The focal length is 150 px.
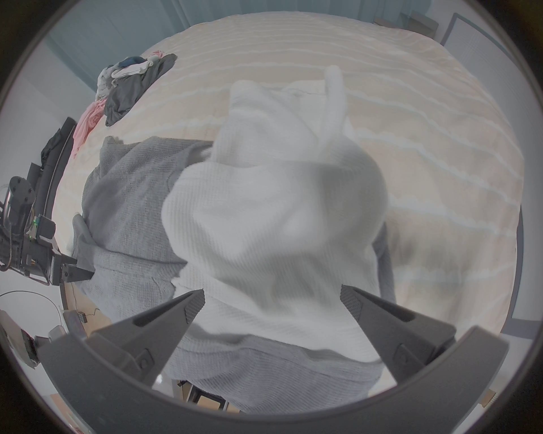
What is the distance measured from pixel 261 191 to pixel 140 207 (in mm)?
154

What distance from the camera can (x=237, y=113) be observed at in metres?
0.129

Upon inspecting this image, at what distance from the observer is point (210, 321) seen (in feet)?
0.350

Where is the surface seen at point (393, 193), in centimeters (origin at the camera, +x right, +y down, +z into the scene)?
(13.3, -2.5, 12.9)

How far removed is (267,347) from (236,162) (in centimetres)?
16.9

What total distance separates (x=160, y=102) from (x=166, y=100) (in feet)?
0.053

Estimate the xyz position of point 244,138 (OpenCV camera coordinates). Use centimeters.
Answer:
(-2.4, -7.3, 12.4)

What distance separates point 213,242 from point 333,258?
0.097 meters

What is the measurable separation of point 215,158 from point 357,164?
123 mm

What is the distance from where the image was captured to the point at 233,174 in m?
0.130

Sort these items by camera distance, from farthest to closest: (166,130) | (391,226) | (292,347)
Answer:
(166,130) > (391,226) > (292,347)

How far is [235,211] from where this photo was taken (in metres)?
0.119

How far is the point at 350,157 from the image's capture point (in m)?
0.110

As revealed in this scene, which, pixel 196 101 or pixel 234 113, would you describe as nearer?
pixel 234 113

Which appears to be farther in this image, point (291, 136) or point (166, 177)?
point (166, 177)

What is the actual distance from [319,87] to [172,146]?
20.5 centimetres

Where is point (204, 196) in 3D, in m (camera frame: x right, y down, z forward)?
(-0.057, -0.017, 0.118)

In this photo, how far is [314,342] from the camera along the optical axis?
3.81 inches

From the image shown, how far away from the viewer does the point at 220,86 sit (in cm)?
18.6

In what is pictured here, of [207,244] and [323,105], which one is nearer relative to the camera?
[207,244]

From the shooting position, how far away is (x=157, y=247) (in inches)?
5.49

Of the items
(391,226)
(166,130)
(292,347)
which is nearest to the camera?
(292,347)

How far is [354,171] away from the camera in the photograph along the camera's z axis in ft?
0.354
